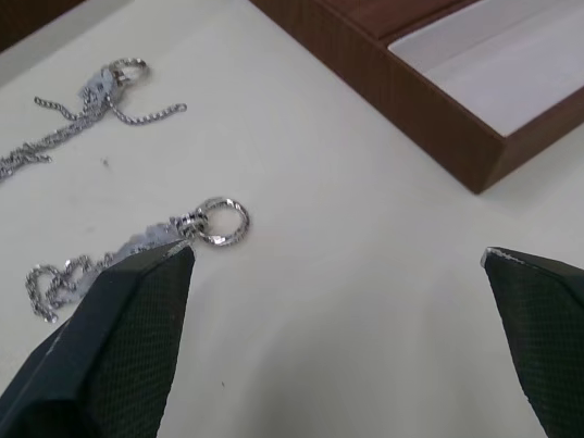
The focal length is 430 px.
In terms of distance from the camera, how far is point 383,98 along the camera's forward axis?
0.174 metres

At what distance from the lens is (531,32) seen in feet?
0.657

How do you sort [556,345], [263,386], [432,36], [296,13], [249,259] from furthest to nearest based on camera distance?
1. [296,13]
2. [432,36]
3. [249,259]
4. [263,386]
5. [556,345]

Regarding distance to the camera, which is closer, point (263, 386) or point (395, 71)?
point (263, 386)

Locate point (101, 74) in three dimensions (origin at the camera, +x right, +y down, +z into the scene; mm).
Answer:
(-83, -63, 189)

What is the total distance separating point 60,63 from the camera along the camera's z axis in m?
0.206

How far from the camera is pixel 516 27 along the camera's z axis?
7.96 inches

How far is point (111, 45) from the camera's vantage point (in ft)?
0.699

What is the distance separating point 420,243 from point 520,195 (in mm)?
47

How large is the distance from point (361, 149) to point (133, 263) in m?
0.113

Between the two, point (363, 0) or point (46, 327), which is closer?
point (46, 327)

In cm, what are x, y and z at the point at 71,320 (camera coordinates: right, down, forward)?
(-3.3, 1.5, 6.5)

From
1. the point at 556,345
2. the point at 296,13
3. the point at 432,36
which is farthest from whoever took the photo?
the point at 296,13

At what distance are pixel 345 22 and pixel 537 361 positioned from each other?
14.3cm

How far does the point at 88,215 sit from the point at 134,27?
0.385 ft

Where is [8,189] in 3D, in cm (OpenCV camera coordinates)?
(-10.8, -1.1, 16.4)

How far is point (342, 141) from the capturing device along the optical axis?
0.569ft

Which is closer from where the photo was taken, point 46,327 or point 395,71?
point 46,327

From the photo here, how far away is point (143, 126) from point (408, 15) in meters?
0.119

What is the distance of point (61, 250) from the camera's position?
148 millimetres

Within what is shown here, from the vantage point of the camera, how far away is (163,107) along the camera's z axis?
0.187 metres

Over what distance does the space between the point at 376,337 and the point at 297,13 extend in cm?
15.1

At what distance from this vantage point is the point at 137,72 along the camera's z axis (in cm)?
19.8
